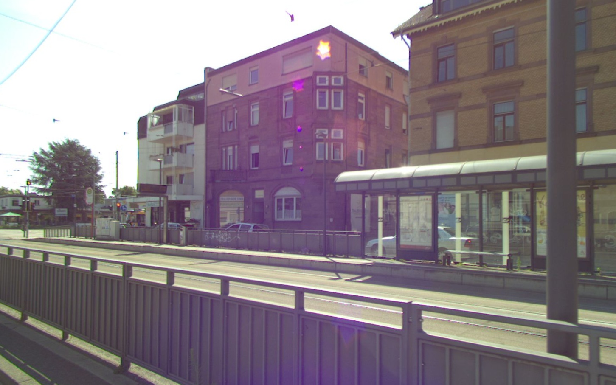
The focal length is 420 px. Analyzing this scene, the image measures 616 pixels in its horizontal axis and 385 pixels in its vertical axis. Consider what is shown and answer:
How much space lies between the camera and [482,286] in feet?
34.0

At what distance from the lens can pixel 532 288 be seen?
32.0 ft

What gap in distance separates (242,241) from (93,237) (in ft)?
50.1

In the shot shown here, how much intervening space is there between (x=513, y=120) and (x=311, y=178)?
12.9 metres

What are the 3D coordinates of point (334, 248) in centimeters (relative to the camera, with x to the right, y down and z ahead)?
(99, 210, 1615)

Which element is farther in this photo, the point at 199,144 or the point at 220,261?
the point at 199,144

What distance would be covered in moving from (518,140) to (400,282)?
44.5 feet

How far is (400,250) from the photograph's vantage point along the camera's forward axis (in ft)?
46.8

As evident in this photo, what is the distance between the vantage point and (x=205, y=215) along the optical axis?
37.4 meters

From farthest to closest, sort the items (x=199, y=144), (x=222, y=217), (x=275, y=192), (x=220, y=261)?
(x=199, y=144) → (x=222, y=217) → (x=275, y=192) → (x=220, y=261)

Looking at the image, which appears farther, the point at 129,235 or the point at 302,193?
the point at 302,193

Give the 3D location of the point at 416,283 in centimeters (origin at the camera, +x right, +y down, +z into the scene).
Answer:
(282, 231, 1107)

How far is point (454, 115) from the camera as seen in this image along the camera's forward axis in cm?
2347

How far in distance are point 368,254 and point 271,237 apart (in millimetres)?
4947

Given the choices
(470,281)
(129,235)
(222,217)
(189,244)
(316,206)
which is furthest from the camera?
(222,217)

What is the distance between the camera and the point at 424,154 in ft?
80.1

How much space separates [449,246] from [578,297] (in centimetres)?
622

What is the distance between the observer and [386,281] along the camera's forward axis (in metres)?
11.3

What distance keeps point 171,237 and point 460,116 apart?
1711 centimetres

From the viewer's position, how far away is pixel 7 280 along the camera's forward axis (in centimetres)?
616

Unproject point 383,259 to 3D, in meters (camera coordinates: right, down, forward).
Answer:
(2.65, 2.31, 14.93)

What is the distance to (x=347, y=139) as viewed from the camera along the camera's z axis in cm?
3040

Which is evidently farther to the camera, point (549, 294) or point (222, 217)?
point (222, 217)
